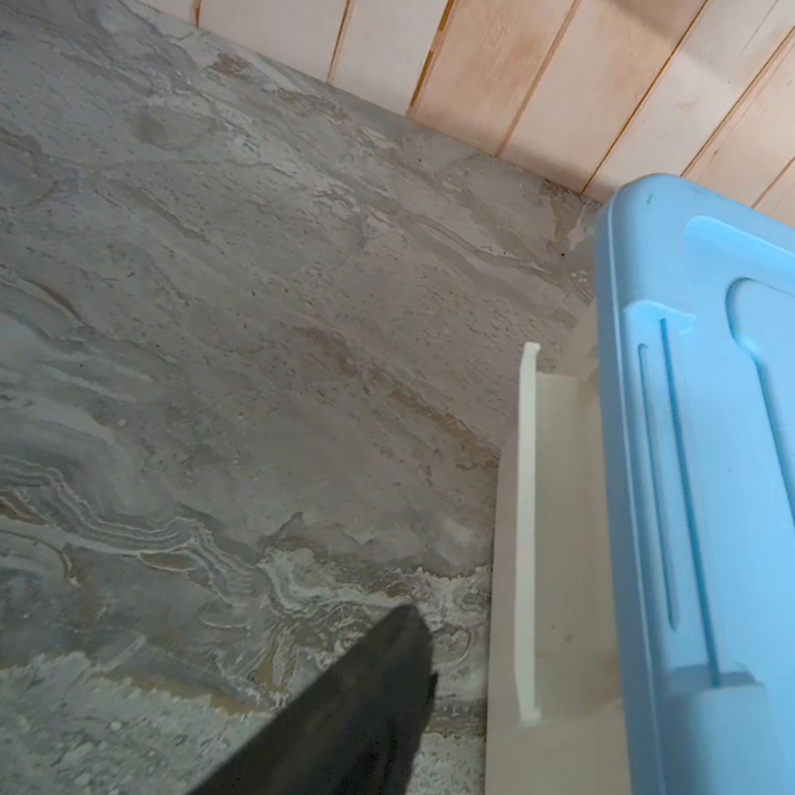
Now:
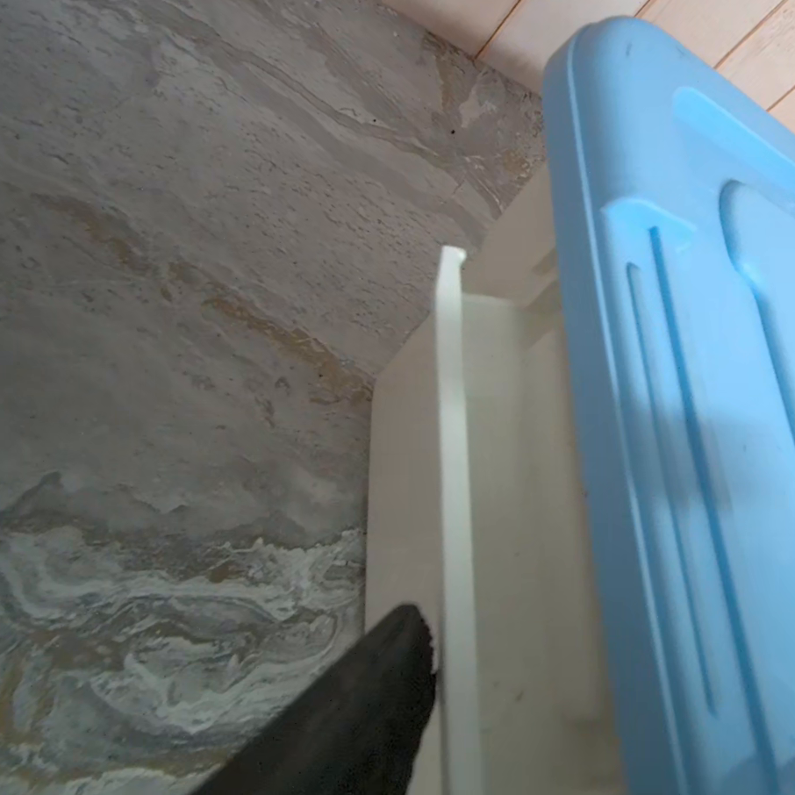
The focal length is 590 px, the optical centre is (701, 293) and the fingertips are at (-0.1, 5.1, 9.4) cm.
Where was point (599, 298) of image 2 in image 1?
[619, 369]
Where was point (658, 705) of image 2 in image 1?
[638, 616]
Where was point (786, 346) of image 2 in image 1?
[779, 399]
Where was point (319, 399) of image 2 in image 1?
[462, 465]
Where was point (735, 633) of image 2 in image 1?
[698, 580]
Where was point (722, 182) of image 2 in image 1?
[731, 280]
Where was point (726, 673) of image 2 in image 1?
[688, 605]
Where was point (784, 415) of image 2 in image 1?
[774, 449]
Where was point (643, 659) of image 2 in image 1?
[630, 587]
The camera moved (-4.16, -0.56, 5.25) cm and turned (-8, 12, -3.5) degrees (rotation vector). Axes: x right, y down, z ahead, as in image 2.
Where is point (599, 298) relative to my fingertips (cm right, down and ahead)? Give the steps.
Match in image 1: (619, 369)
Lens distortion: small
With the camera's turn undone = (619, 369) rotated by (8, -12, 3.5) degrees = (486, 279)
Parallax in x = 486 - 599 = -113 px
Pixels from centre = 486 - 701 = -215 px
Depth = (focal length · move right - pixels from centre · move ahead) / parallax = (590 · (-4.16) - (-215) · 5.25) / (-113) = (-2454.4 - (-1128.75)) / (-113) = -1325.65 / (-113) = 11.7 cm
Right of the camera = (x - centre x) · depth / focal length = (599 - 701) · 11.7 / 590 = -2.0 cm
Down from the camera = (y - centre y) · depth / focal length = (298 - 293) · 11.7 / 590 = 0.1 cm
From the fingertips = (right, down, depth) - fingertips = (-2.0, 0.1, 11.7) - (-0.1, 5.1, 9.4) = (-1.9, -5.0, 2.3) cm
Is that point where the fingertips would close? no
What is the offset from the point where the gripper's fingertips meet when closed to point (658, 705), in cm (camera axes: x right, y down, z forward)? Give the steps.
Match in image 1: (638, 616)
Lens distortion: small
With the camera's turn undone = (638, 616) rotated by (8, -12, 3.5) degrees = (499, 520)
Parallax in y = 520 - 705 = -185 px
Pixels from centre = 520 - 293 = 227 px
Depth = (focal length · move down - pixels from centre · move ahead) / parallax = (590 · (-0.56) - 227 · 5.25) / (-185) = (-330.4 - 1191.75) / (-185) = -1522.15 / (-185) = 8.2 cm
Right of the camera ≈ -0.6 cm
Down from the camera ≈ 5.4 cm
From the fingertips = (right, down, depth) - fingertips = (-0.6, 5.4, 8.2) - (-0.1, 5.1, 9.4) = (-0.5, 0.3, -1.2) cm
Is that point where the fingertips would close? yes
